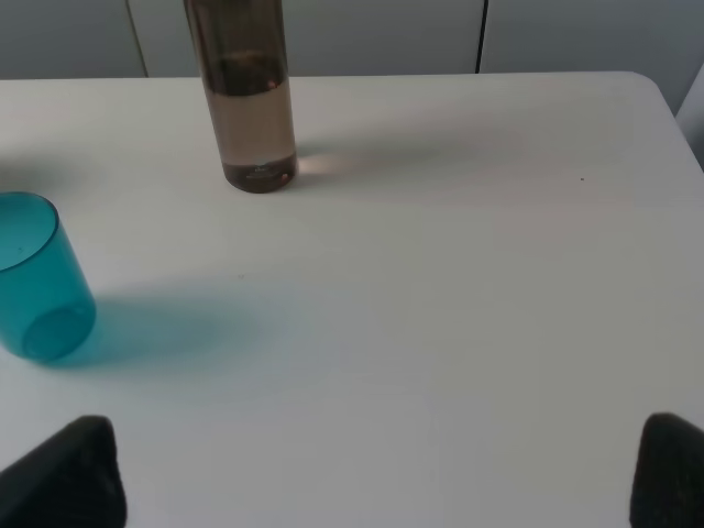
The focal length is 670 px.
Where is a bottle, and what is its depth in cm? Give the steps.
Pixel: (248, 111)
Edges: (207, 98), (289, 90)
Size in the image = sqrt((289 - 207)^2 + (98 - 90)^2) = 82 px
Physical size: about 5.7 cm
Depth = focal length * physical size / size in the image = 670 * 5.7 / 82 = 46.6 cm
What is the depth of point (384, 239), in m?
0.488
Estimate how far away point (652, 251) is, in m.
0.476
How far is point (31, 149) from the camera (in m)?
0.554
